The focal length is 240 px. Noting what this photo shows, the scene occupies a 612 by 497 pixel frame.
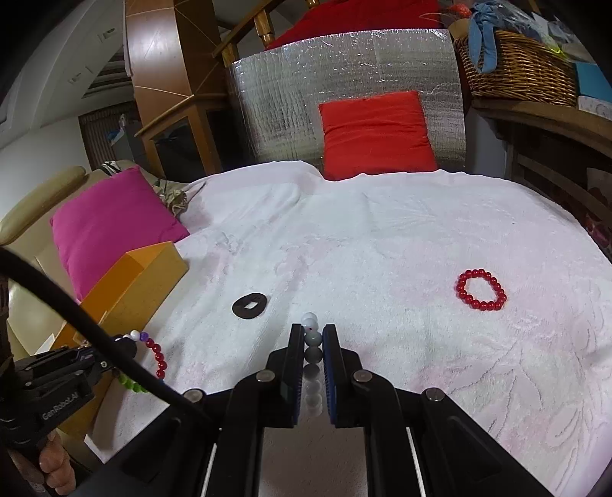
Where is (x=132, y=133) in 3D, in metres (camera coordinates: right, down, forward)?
(-3.260, -2.498, 2.848)

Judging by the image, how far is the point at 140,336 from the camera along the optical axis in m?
0.169

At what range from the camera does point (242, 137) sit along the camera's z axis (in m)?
0.988

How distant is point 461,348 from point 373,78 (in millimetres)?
1003

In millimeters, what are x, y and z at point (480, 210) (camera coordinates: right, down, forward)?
(319, -111, 345)

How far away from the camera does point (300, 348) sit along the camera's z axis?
0.101 metres

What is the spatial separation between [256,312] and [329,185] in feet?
1.527

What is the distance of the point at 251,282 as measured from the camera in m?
0.321

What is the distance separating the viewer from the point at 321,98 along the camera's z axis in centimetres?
80.7

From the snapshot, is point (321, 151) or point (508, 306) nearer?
point (508, 306)

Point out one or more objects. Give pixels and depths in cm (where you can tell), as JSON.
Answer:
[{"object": "towel", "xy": [382, 249], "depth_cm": 30.2}, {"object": "red bracelet", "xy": [480, 289]}, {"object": "mixed-bead bracelet", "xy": [158, 356]}]

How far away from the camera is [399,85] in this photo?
682 millimetres

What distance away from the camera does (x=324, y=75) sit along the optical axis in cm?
73.0

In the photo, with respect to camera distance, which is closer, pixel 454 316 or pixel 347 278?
pixel 454 316

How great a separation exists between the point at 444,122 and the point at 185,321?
108.2cm

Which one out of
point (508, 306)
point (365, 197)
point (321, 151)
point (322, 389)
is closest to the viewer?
point (322, 389)

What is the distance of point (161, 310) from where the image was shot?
31.0 cm

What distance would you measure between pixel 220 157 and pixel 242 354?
0.974m
